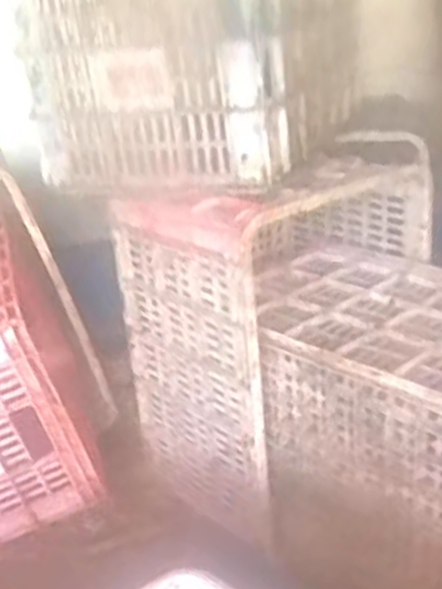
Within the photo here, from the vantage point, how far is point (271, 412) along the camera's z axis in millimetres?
1017

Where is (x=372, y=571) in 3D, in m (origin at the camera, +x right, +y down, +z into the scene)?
(0.198, 0.361, 0.972)

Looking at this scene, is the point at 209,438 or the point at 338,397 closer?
the point at 338,397

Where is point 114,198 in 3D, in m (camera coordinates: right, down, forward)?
(-0.147, -0.131, 1.094)

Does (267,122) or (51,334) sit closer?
(267,122)

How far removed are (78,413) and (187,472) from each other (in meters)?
0.500

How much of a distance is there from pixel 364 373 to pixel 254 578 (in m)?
0.482

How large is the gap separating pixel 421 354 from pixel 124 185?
459 mm

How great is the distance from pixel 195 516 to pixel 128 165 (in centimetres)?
56.5

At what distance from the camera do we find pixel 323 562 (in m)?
1.034

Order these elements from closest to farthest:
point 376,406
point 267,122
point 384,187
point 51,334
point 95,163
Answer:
point 376,406
point 267,122
point 95,163
point 384,187
point 51,334

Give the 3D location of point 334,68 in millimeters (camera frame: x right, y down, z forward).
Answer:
(168, -333, 1170)

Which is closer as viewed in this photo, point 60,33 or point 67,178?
point 60,33

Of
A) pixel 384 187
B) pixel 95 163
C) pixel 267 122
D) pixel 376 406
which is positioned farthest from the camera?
pixel 384 187

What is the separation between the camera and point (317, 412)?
0.948 m

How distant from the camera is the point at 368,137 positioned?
1.308m

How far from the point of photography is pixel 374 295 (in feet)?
3.499

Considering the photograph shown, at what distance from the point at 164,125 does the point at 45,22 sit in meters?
0.189

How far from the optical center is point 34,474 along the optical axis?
1145 mm

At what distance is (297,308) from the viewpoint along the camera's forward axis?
3.507 ft

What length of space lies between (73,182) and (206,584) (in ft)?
2.028

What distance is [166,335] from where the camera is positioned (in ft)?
3.686

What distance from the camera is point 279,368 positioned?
3.207 feet
